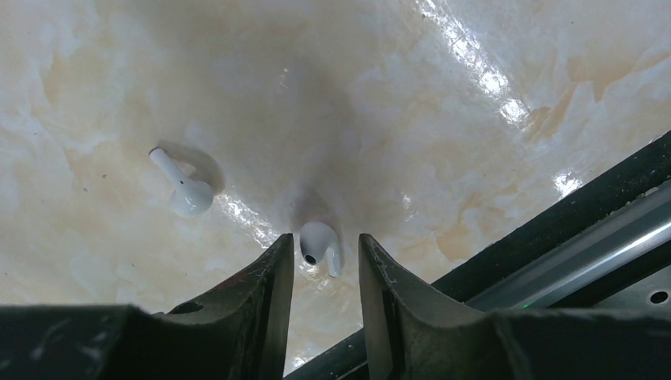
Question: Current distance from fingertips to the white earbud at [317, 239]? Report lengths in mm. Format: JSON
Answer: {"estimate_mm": 4}

